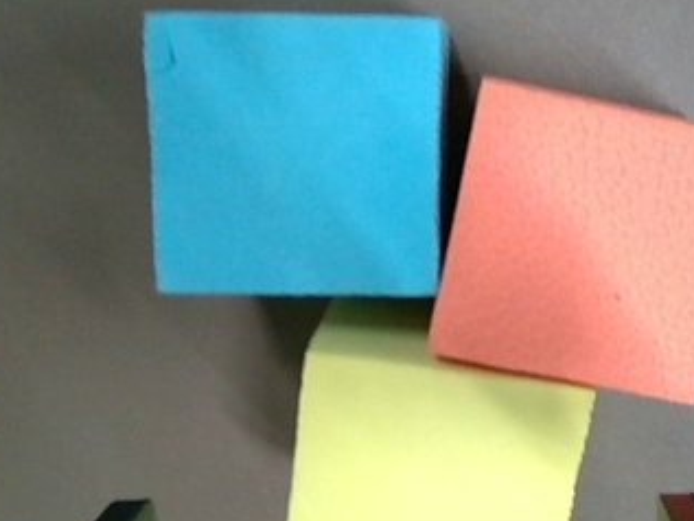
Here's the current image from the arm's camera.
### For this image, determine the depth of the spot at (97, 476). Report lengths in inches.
The camera is 10.4 inches from the spot at (97, 476).

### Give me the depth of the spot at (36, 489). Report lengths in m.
0.268 metres.

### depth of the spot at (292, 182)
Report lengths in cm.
About 17.6 centimetres from the camera.

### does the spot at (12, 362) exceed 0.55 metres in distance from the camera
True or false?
False.

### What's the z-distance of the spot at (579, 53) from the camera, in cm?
Maybe 21.8 centimetres.

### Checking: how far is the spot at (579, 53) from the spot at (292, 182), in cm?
9.3 centimetres

